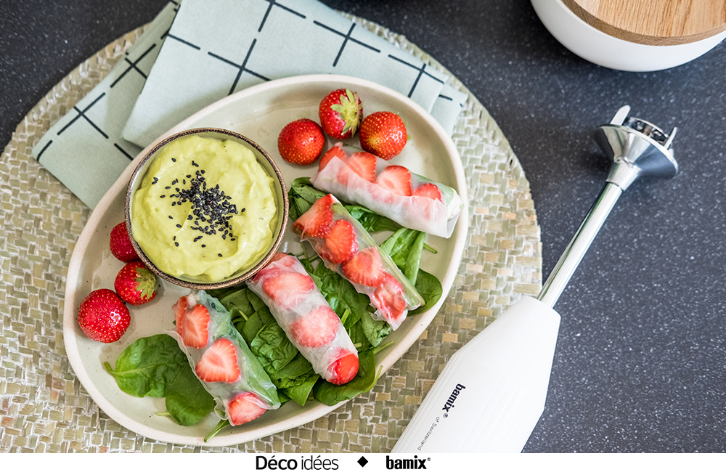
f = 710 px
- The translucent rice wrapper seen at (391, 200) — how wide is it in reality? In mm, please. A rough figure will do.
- Just about 36 mm.
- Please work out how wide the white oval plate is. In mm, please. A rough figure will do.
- I'd estimate 225 mm.
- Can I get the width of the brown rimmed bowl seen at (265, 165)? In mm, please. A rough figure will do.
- It's about 107 mm across.
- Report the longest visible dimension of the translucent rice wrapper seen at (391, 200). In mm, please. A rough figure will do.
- Somewhere around 103 mm.
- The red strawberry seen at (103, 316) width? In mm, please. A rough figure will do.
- Something like 37 mm.
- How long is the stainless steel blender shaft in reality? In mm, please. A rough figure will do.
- I make the stainless steel blender shaft about 147 mm.
